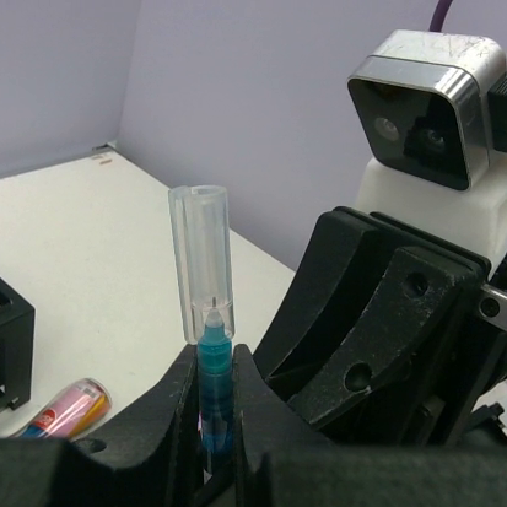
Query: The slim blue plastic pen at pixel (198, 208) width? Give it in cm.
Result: 1.3 cm
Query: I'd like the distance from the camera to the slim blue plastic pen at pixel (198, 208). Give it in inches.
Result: 4.2 in
